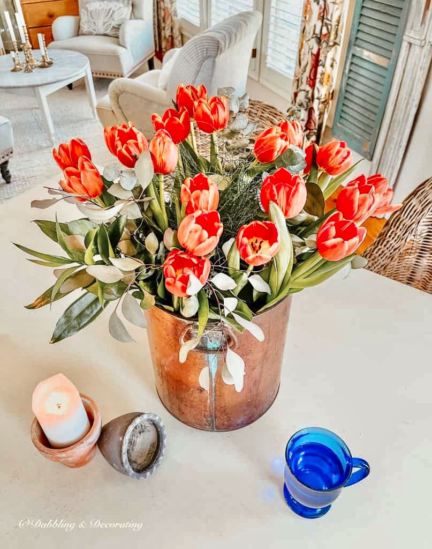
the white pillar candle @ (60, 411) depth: 90.4 centimeters
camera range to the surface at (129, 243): 86.1 centimeters
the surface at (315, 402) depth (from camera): 106.1 centimeters
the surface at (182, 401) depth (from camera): 99.1 centimeters
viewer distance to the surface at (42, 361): 112.8 centimeters
